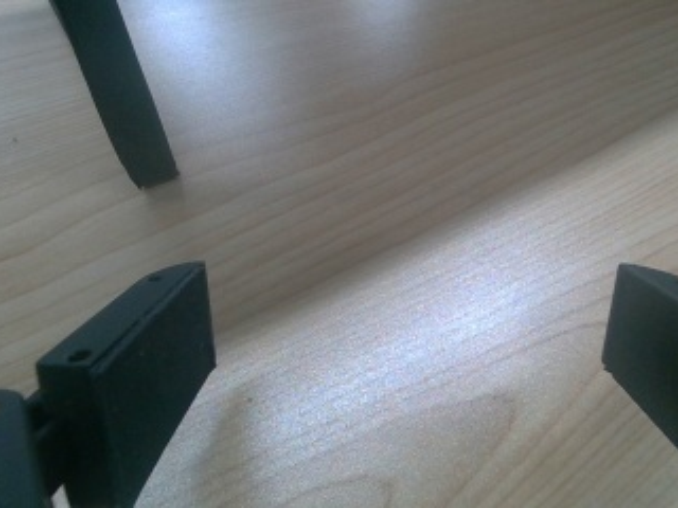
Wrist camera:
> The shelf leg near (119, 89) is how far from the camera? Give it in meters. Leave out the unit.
0.13
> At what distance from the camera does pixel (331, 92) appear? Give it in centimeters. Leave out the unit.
19
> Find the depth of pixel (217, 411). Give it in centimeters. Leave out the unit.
11
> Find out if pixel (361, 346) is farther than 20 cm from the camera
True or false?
false
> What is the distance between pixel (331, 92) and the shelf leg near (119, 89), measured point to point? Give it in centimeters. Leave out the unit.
9
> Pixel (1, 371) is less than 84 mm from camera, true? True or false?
false
